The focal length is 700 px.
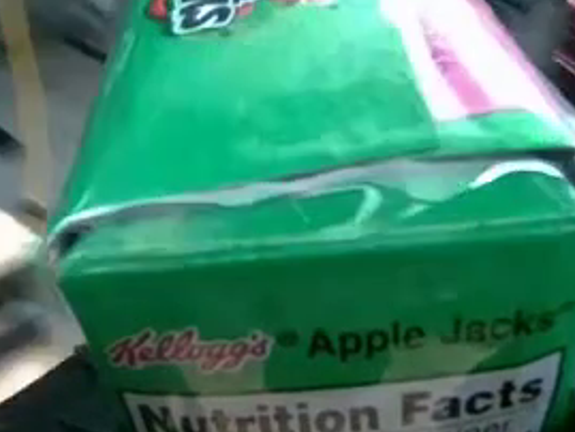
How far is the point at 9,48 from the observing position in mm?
2808

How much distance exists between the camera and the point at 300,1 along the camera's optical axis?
80 mm

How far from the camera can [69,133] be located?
7.929 ft

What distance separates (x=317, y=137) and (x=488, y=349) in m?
0.02

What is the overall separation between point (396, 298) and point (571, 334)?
1.6cm

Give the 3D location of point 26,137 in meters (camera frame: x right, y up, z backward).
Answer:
(-0.915, 0.274, -2.393)

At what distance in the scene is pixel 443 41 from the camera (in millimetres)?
72

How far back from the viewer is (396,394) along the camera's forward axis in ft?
0.21

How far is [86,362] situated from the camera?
71 millimetres

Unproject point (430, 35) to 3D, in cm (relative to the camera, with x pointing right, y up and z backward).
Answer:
(1.5, 1.9, -7.3)

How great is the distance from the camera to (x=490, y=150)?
0.195ft

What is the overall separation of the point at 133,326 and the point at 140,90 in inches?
1.02

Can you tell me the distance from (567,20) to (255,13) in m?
2.74

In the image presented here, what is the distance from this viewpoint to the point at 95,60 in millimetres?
2882

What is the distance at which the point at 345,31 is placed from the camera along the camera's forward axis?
0.245ft

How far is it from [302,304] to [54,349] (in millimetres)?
537

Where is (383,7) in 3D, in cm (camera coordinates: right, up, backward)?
(1.1, 2.3, -7.7)

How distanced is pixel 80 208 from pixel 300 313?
21 millimetres
